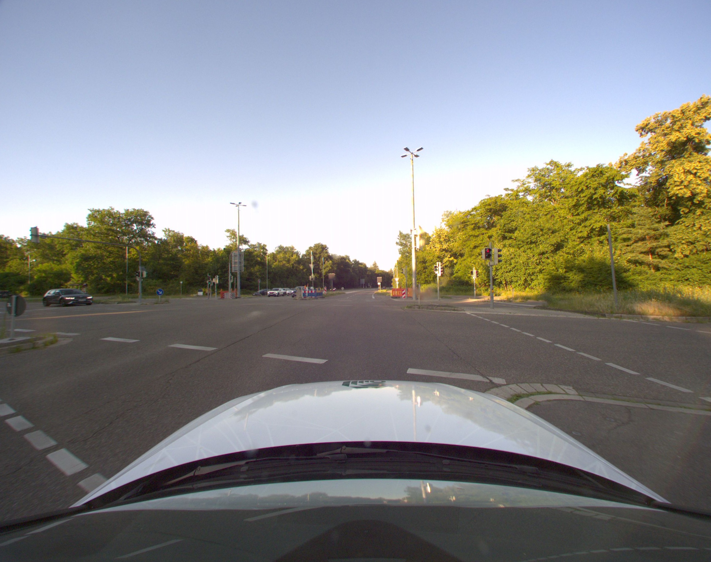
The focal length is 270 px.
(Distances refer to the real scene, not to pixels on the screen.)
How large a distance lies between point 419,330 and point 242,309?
41.3ft

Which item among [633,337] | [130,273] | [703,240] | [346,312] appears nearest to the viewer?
[633,337]

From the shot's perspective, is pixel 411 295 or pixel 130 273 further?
pixel 130 273

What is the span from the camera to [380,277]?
2526 inches

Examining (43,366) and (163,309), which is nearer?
(43,366)

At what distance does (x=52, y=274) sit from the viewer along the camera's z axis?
60822mm

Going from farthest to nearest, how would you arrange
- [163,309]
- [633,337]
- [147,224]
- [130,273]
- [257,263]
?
[257,263]
[147,224]
[130,273]
[163,309]
[633,337]

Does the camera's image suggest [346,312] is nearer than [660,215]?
Yes

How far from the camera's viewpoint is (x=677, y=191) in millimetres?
24717

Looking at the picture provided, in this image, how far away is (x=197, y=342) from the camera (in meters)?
7.10

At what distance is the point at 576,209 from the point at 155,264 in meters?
77.4

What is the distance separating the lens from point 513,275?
3238 cm

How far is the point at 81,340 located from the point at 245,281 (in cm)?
6044

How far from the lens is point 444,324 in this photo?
30.1 feet

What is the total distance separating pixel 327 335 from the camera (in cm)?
772

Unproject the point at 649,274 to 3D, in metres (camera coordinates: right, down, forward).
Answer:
(28.24, -0.49, 25.98)

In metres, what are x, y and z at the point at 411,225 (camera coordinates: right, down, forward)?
(4.95, -5.12, 25.59)

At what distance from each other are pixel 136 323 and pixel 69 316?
7761 millimetres

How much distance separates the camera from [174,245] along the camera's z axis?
3019 inches

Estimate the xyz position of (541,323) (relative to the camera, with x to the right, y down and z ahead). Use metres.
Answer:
(5.96, 1.45, 8.75)

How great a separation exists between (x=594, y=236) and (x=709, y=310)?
3375 centimetres

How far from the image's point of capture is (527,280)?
3240 cm

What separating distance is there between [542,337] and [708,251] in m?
31.9
